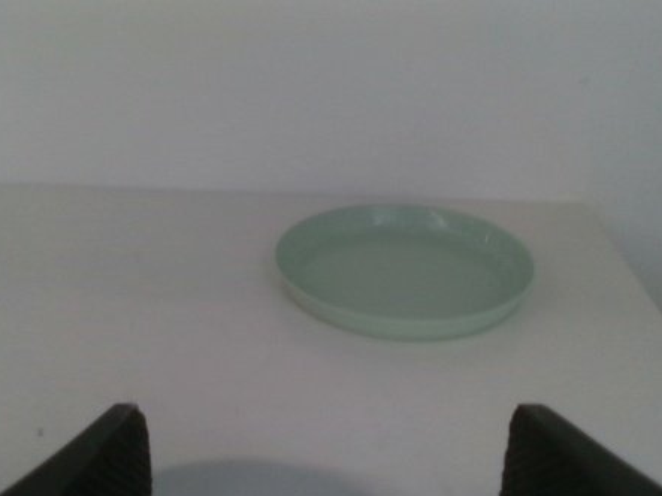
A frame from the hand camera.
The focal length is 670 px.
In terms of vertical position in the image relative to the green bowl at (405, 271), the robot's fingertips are further down.
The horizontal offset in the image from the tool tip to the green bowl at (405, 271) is 7.7cm to the right.
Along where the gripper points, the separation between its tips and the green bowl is 37.4cm.
